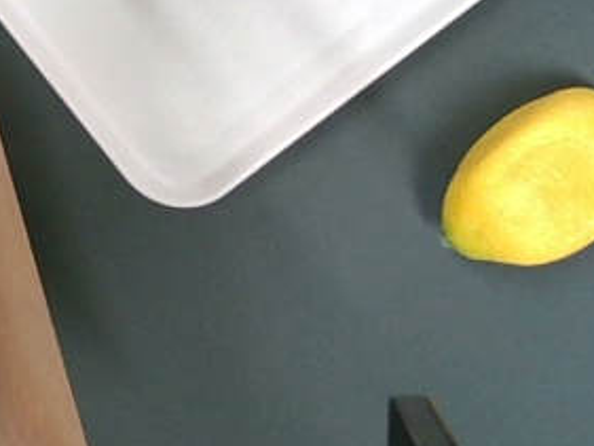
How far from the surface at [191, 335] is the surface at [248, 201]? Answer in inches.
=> approx. 3.1in
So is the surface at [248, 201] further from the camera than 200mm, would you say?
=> yes
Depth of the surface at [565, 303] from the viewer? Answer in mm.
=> approx. 378mm
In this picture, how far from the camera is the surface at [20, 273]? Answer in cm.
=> approx. 20.1cm
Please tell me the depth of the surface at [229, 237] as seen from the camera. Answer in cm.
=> approx. 39.4cm
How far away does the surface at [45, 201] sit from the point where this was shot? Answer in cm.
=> approx. 40.4cm
